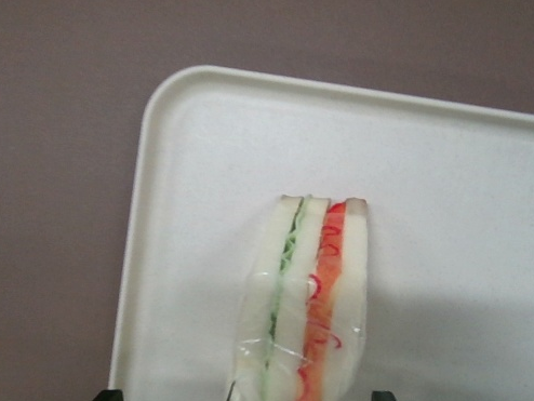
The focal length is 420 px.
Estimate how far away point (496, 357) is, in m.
0.228
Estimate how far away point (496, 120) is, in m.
0.216
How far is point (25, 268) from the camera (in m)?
0.250
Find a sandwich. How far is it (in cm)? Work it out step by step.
Position in the image: (301, 343)
Edges: (235, 345), (356, 365)
Span in pixels = √((356 - 235)² + (365 - 345)²) = 123 px
Physical span ≈ 5.0 cm
Distance from the camera = focal length · physical span / span in pixels = 420 · 5.0 / 123 = 17.1 cm
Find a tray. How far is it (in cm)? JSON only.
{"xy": [474, 213], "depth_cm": 22.2}
